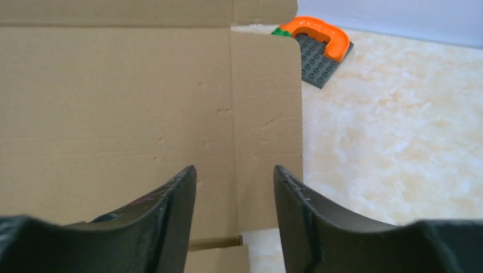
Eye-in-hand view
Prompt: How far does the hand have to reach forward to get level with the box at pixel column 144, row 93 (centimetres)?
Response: Roughly 7.8 centimetres

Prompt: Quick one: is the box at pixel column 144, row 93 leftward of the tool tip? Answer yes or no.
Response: Yes

